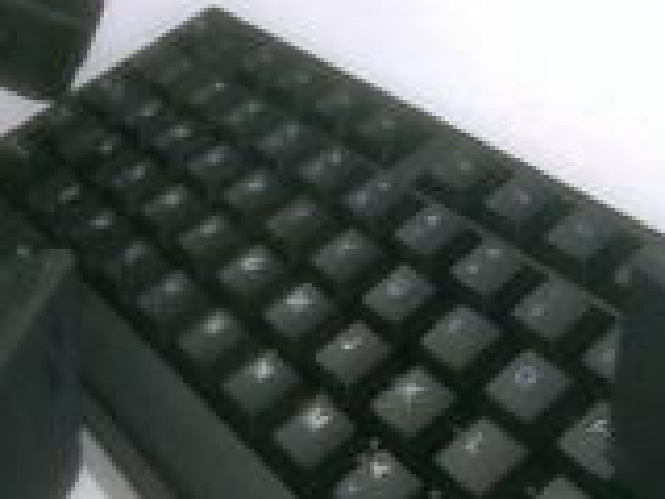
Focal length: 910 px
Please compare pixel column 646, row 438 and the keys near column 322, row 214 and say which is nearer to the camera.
pixel column 646, row 438
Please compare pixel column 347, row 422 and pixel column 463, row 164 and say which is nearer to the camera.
pixel column 347, row 422
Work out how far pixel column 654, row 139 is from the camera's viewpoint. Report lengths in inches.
10.6 inches
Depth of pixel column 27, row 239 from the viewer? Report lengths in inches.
9.9 inches
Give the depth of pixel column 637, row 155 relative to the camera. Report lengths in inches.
10.5 inches
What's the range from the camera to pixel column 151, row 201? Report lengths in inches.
9.8 inches
